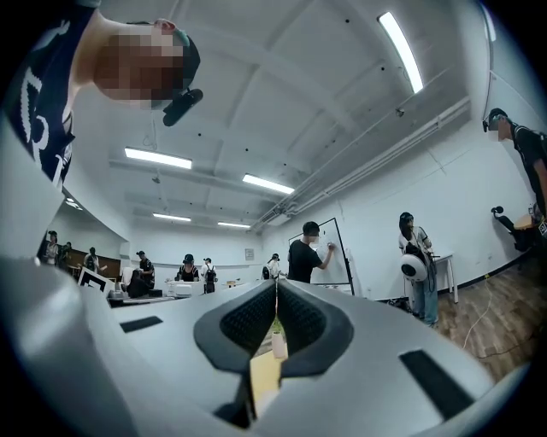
Input: From the camera, how far is the spot at (188, 131)? Measure in metres. Answer in a sentence.
Output: I'd say 2.19 metres.
Input: Depth reading at the spot at (273, 171)? Measure in metres. Answer in a sentence.
Output: It's 3.64 metres away.
Input: what depth is the spot at (267, 162) at
Measure in metres. Tell me briefly.
Output: Looks like 3.33 metres.
Input: Estimate how far from the lens the spot at (241, 125) is. Measure in metres. Answer in a sentence.
Output: It's 2.39 metres away.
Input: What's the distance to the spot at (344, 248) from the camera position? Measure in metres. Tell me briefly.
Output: 3.08 metres or so.
